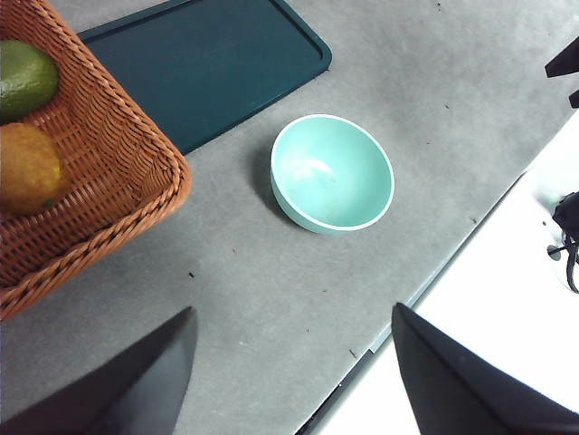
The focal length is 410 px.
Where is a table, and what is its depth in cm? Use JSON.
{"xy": [271, 308], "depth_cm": 36.3}
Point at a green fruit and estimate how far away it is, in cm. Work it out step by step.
Position in the image: (25, 77)
Edge pixels: (29, 43), (29, 112)
Span in the image = 112 - 43 = 69 px
Physical span ≈ 5.4 cm
Distance from the camera = focal length * physical span / span in the image = 410 * 5.4 / 69 = 32.1 cm
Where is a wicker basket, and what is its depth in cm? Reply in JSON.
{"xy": [109, 172], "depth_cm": 36.0}
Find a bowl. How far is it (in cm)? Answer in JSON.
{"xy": [332, 172], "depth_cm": 43.6}
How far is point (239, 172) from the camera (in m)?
0.41
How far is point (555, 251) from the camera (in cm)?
48.6
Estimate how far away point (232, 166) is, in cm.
40.9
